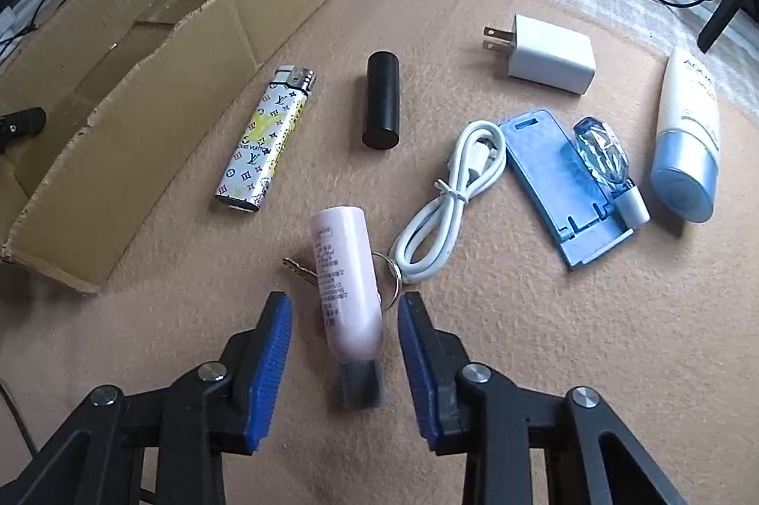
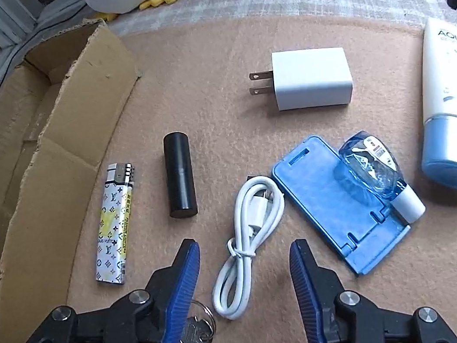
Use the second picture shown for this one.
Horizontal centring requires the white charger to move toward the left.
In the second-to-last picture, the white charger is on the right.
